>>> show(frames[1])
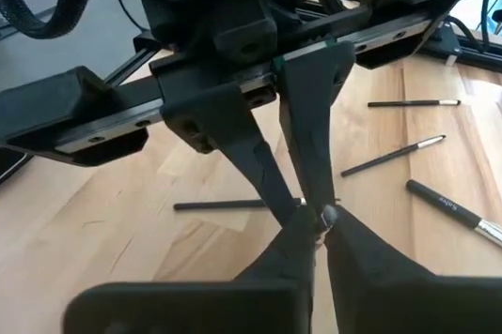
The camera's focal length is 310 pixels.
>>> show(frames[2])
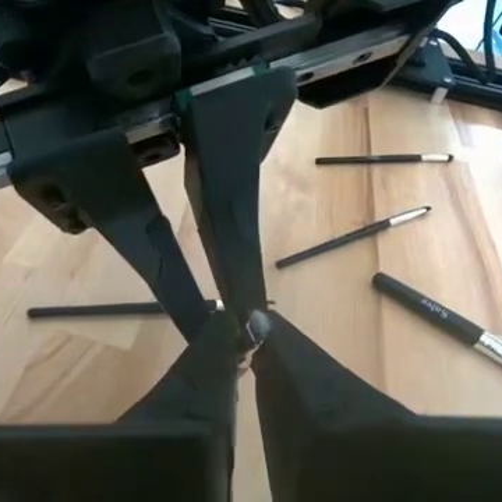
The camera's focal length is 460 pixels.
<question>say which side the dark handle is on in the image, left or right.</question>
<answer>Right</answer>
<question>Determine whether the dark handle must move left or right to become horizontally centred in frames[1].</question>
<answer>Left</answer>
